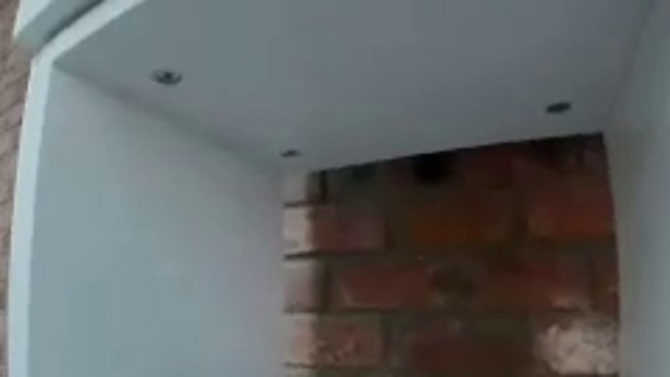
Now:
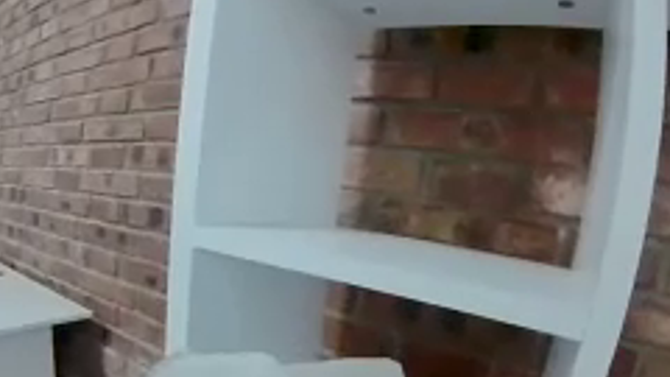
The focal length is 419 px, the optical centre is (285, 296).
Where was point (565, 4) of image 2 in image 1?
[556, 107]
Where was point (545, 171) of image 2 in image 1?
[546, 322]
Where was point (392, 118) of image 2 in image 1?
[339, 276]
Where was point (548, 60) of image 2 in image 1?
[526, 182]
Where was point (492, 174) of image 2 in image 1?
[478, 333]
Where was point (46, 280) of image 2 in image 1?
out of view
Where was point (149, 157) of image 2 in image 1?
hidden
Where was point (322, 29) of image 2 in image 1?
[227, 185]
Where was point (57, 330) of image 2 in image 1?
out of view
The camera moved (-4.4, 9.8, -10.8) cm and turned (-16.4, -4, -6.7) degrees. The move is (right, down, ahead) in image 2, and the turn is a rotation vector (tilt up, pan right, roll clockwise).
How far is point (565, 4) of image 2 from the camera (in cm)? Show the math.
Same point in image 1: (556, 107)
Lens distortion: too large to triangulate
Depth by eye: about 27.2 cm
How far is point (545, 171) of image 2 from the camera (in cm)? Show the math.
Same point in image 1: (546, 322)
Lens distortion: too large to triangulate
Depth by eye: about 42.1 cm
